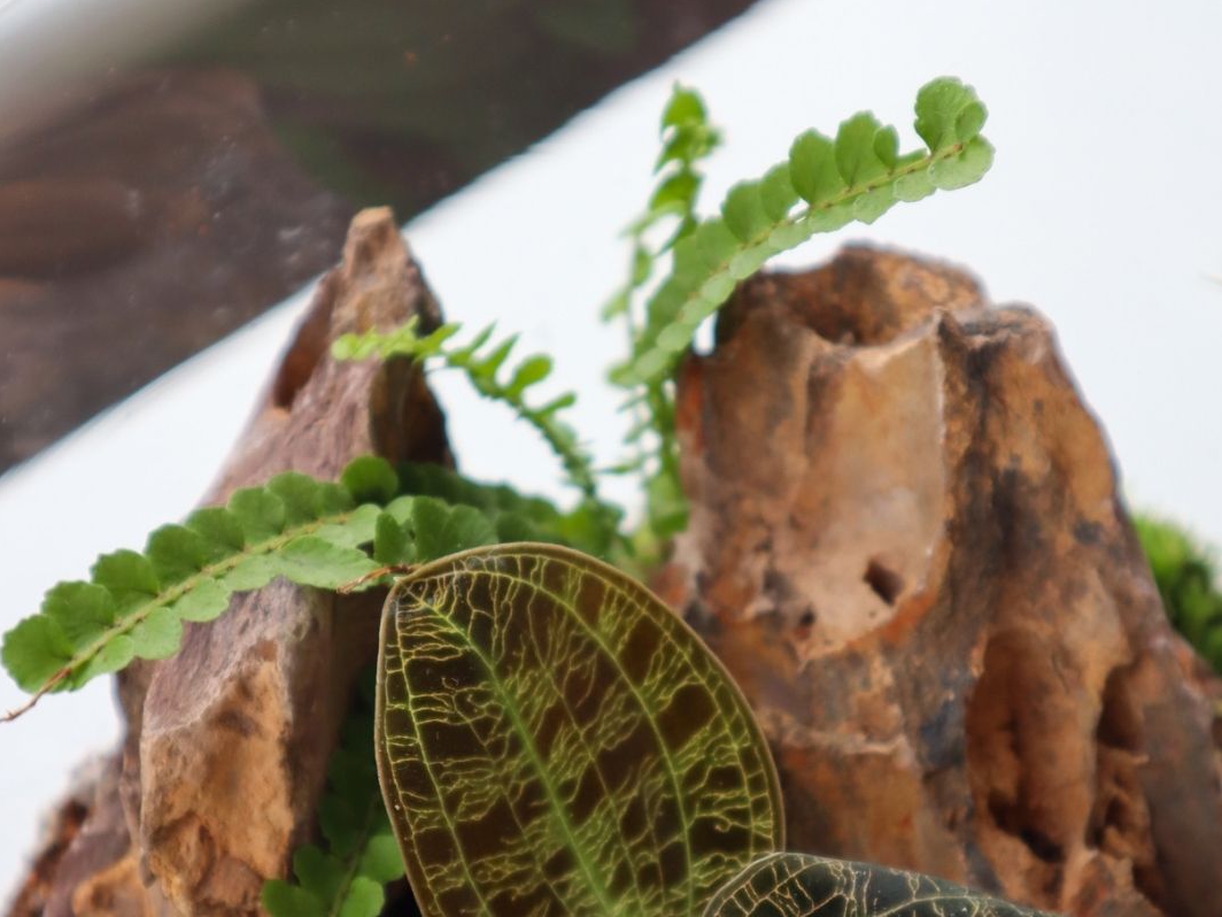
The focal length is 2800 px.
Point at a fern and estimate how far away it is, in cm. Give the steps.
Position in the image: (268, 549)
Endpoints: (7, 637), (609, 506)
Span in pixels = √((609 - 7)² + (637 - 506)²) = 616 px
Actual span ≈ 6.2 cm
Distance from the camera = focal length × actual span / span in pixels = 2800 × 6.2 / 616 = 28.2 cm
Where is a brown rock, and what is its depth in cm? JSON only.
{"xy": [248, 684], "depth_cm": 28.0}
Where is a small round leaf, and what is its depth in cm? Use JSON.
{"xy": [563, 787], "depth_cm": 27.6}
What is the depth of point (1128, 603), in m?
0.309
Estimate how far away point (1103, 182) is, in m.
0.357
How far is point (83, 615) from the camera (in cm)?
27.7
